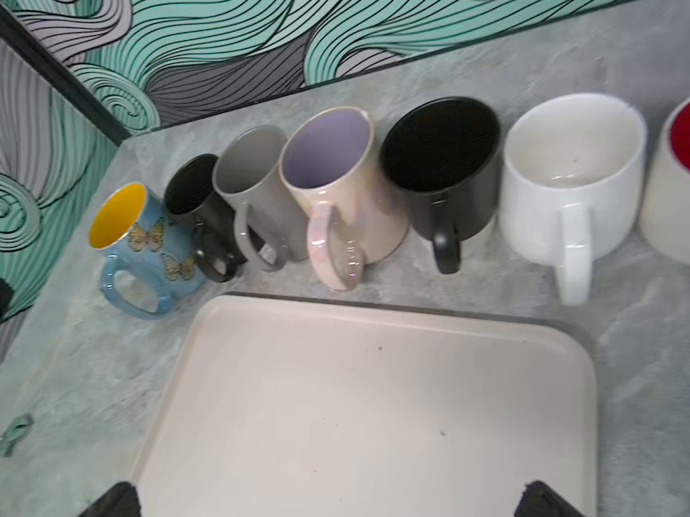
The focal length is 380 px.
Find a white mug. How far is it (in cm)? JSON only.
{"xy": [576, 143], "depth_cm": 29.0}
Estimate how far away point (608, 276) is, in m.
0.29
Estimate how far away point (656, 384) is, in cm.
25.0
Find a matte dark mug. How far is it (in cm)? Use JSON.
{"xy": [443, 143], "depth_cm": 32.5}
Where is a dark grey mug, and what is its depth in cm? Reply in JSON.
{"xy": [259, 200], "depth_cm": 35.6}
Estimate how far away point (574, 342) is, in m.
0.28
